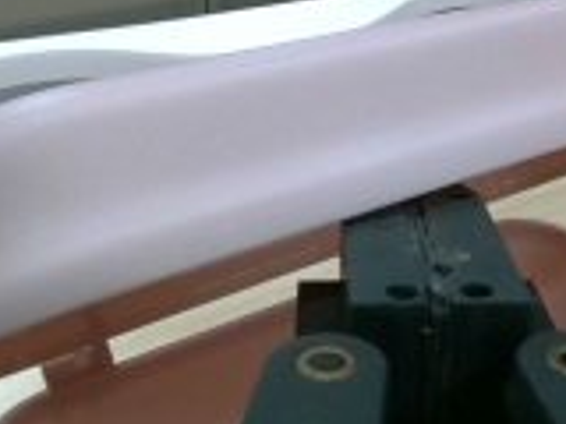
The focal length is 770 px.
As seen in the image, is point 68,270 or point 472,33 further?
point 472,33

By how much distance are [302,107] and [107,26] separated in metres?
1.586

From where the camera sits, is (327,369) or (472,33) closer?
(327,369)

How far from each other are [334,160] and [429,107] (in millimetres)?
17

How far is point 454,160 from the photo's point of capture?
4.02 inches

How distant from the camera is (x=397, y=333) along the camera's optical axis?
79mm

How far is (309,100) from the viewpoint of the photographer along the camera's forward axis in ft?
0.310

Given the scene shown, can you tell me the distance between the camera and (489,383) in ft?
0.261

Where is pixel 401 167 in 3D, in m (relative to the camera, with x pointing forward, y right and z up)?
(0.097, 0.015, 0.006)

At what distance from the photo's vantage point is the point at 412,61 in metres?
0.101

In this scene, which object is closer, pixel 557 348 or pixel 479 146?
pixel 557 348

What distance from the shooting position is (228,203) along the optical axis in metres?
0.090

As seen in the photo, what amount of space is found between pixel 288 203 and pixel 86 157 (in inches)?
0.93

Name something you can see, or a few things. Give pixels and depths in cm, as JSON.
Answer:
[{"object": "lid", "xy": [390, 114], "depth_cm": 9.8}]

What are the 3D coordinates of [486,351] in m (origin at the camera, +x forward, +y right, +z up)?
(0.079, 0.021, -0.014)

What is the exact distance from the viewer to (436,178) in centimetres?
10.0

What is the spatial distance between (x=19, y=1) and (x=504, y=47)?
5.041 feet

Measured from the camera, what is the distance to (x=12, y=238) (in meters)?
0.083
